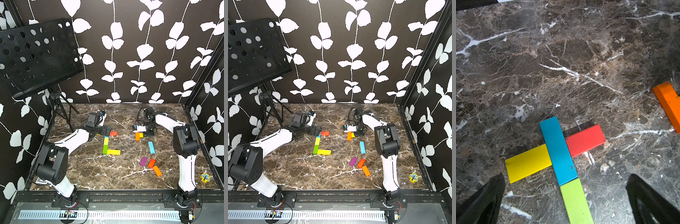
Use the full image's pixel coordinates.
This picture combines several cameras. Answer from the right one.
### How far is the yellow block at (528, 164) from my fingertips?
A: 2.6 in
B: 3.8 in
B

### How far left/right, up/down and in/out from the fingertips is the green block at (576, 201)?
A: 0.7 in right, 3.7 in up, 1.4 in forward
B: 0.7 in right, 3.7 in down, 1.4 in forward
B

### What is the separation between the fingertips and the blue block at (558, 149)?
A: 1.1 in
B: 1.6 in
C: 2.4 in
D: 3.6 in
D

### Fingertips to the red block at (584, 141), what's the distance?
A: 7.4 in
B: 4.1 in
B

